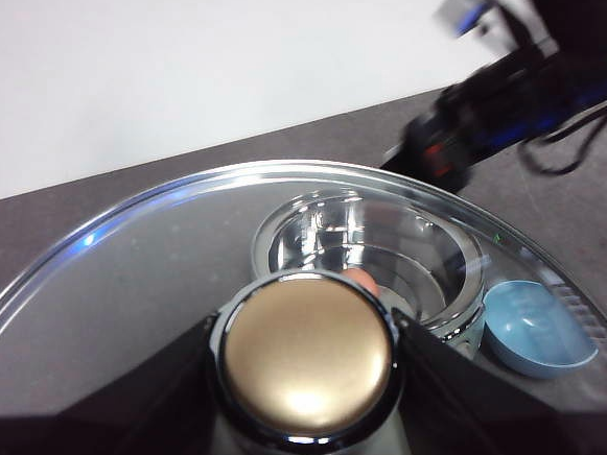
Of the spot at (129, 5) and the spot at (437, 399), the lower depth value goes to the spot at (437, 399).
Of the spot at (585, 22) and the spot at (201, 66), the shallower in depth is the spot at (585, 22).
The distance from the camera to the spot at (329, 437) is 9.0 centimetres.
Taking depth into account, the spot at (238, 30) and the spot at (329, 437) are 81.3 centimetres apart.
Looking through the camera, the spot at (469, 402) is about 8.2 centimetres away.
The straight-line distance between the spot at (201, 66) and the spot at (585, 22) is 63.9 centimetres.
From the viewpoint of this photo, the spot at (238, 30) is 80.4 centimetres away.
